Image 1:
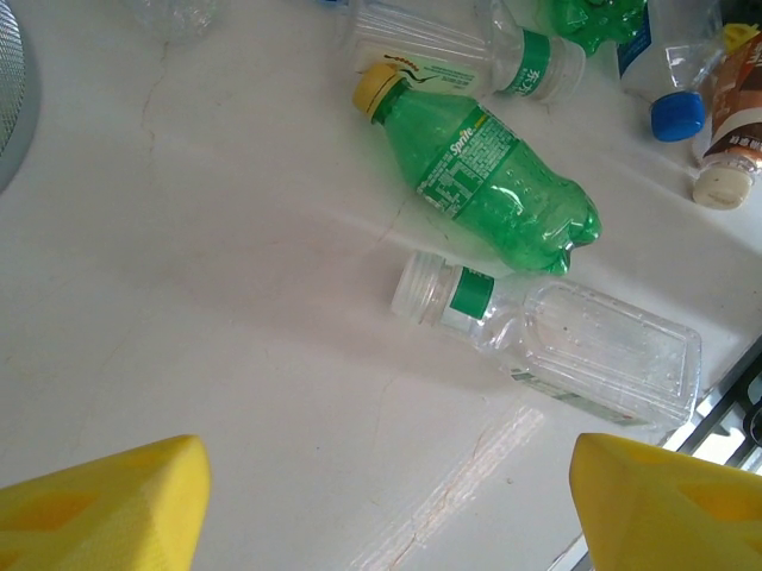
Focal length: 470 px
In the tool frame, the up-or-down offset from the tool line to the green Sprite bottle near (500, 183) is 1.2 cm up.
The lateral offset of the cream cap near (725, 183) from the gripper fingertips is 24.1 cm to the right.
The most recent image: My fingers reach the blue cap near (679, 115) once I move 19.8 cm to the right, 3.9 cm up and 26.4 cm forward.
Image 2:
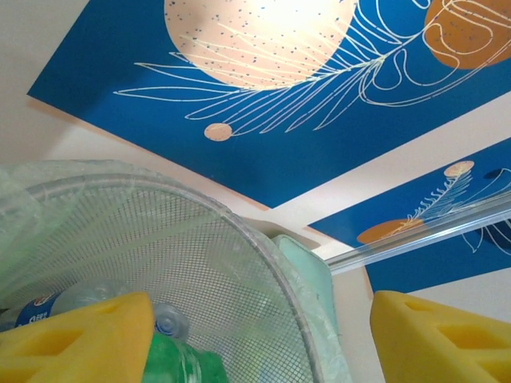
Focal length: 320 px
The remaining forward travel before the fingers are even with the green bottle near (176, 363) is 7.2 cm.
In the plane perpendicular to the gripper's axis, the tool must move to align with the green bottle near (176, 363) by 5.7 cm to the left and 12.7 cm down.
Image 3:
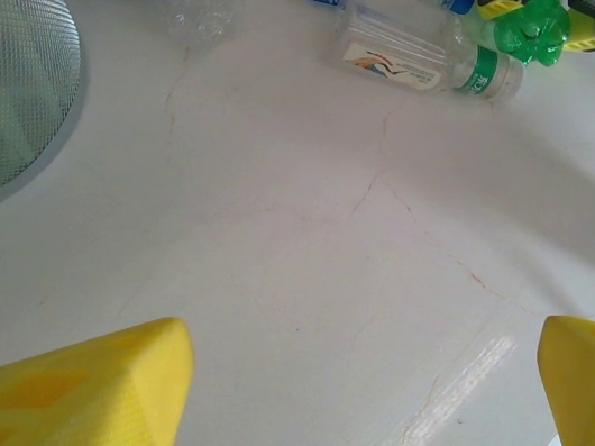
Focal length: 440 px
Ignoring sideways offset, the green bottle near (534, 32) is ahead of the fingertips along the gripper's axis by 31.0 cm.
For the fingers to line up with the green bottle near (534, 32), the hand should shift 14.3 cm to the right.
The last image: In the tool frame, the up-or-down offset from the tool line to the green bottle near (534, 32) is 2.2 cm up.
